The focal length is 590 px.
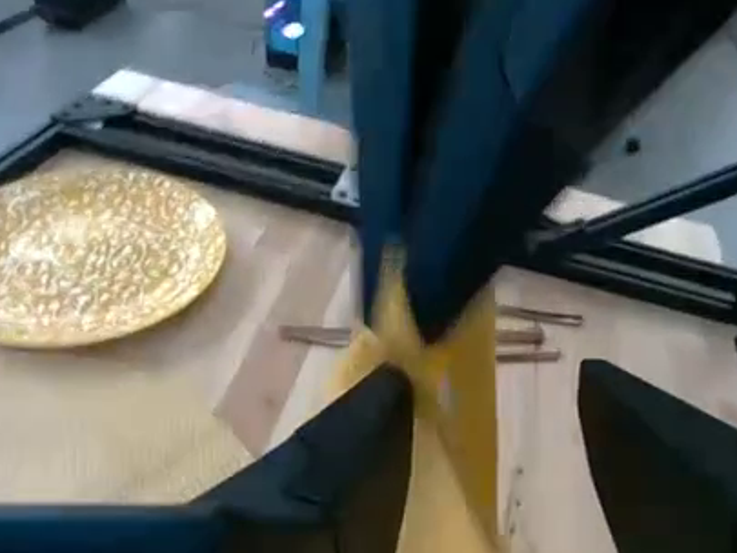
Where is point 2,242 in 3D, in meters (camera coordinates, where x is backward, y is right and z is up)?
(-0.514, -0.293, 0.027)

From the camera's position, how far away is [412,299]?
86 millimetres

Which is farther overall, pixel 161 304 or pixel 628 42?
pixel 161 304

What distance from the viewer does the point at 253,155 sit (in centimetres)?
66.0

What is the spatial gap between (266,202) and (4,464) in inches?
12.61

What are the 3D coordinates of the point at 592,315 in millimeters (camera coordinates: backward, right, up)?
(-545, 216, -37)

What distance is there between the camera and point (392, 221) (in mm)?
85

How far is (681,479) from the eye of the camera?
0.065 m

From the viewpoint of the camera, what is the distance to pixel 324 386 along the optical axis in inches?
17.80

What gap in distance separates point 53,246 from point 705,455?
0.547 metres

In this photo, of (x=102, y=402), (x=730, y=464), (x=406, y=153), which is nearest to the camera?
(x=730, y=464)

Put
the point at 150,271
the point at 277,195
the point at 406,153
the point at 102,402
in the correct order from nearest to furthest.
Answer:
the point at 406,153 < the point at 102,402 < the point at 150,271 < the point at 277,195

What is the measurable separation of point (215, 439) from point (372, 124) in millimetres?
364

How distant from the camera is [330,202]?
0.603 metres

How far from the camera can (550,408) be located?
1.510 ft

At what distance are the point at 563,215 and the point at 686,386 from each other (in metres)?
0.235

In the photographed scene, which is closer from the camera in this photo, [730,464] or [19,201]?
[730,464]

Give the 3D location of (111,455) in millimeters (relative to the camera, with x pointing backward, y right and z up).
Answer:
(-393, -161, -114)

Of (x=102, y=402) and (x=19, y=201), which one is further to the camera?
(x=19, y=201)

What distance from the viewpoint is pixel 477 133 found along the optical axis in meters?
0.074

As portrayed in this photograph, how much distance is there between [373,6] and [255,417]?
0.377 meters

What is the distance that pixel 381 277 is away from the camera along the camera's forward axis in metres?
0.089

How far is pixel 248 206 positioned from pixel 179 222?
0.073 meters
